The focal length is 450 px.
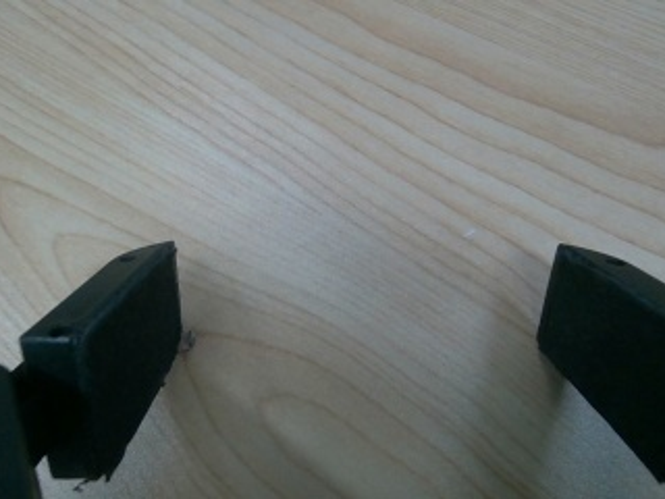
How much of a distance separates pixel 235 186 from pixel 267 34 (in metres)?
0.062

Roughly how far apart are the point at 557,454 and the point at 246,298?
73 mm

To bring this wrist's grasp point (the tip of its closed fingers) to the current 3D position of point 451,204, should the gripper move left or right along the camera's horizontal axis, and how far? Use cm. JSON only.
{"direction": "right", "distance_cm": 2.7}

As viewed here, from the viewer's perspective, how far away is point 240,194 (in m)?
0.119

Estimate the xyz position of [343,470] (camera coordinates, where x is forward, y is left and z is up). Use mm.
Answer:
(90, -2, -44)

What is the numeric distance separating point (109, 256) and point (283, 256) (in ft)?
0.142

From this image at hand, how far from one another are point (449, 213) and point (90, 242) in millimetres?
92

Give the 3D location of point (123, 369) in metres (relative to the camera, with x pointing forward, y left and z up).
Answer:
(0.068, 0.032, -0.018)

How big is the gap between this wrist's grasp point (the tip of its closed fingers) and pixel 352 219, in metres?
0.015

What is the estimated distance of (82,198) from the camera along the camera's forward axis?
0.117m

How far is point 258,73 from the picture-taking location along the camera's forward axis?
0.140 m

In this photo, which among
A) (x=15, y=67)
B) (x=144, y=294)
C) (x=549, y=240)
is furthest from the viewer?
(x=15, y=67)

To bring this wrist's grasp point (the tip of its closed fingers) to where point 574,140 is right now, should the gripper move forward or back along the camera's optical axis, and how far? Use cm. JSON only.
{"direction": "forward", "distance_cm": 1.8}

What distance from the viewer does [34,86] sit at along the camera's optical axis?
13.5cm

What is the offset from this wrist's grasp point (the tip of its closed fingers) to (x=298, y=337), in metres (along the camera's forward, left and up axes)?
(-0.011, 0.012, -0.013)

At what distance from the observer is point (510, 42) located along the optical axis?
14.9cm

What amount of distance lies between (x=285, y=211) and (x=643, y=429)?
0.084 m

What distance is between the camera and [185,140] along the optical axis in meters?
0.127

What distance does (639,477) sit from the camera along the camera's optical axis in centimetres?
9.1

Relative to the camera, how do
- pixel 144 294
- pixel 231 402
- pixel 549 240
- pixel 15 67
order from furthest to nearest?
pixel 15 67 > pixel 549 240 > pixel 231 402 > pixel 144 294

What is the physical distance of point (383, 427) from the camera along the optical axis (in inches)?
3.68

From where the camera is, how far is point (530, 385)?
98 mm

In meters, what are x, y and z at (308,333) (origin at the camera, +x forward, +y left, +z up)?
(0.102, 0.005, -0.019)

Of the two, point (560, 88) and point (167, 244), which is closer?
point (167, 244)

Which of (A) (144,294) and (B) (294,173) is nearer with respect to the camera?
(A) (144,294)

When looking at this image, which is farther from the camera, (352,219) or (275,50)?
(275,50)

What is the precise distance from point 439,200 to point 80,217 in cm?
9.4
